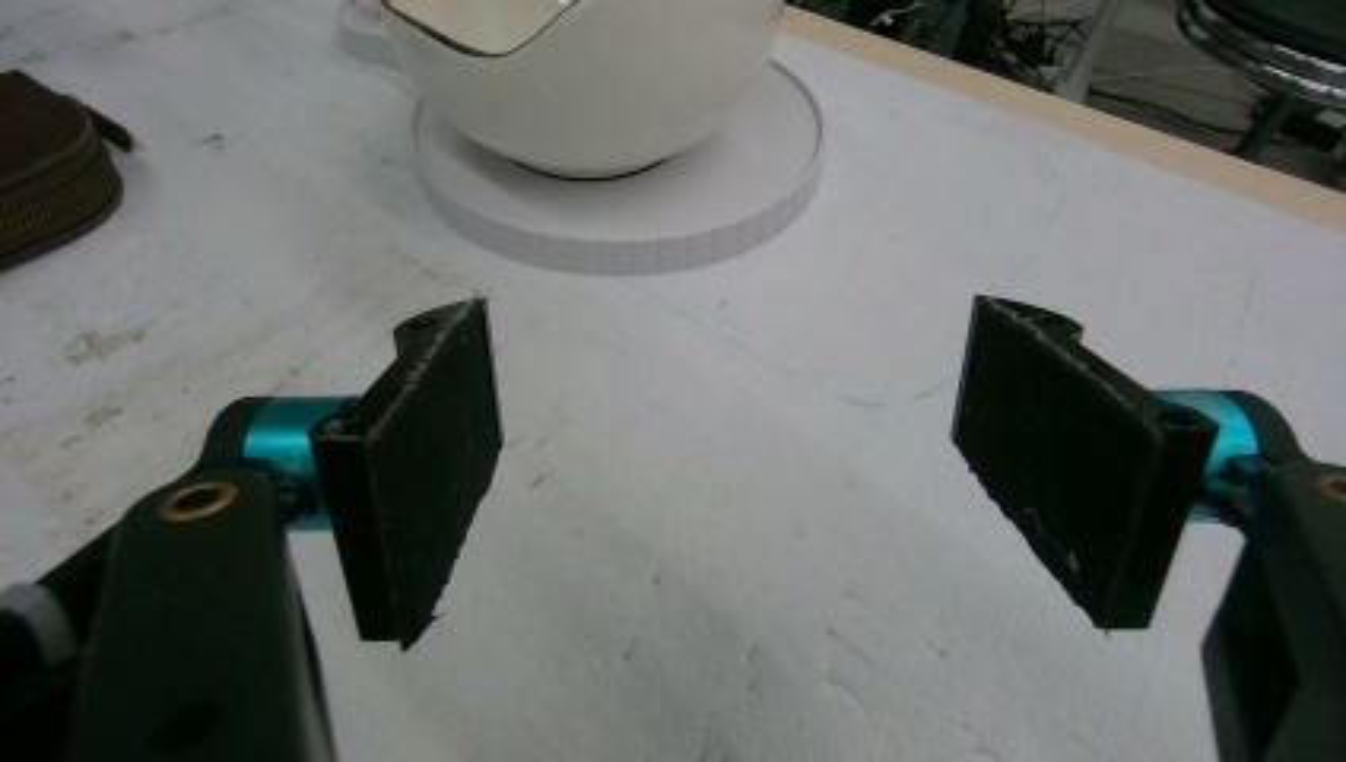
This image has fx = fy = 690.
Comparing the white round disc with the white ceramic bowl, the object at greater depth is the white round disc.
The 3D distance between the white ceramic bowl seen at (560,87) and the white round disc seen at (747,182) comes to 8.5 cm.
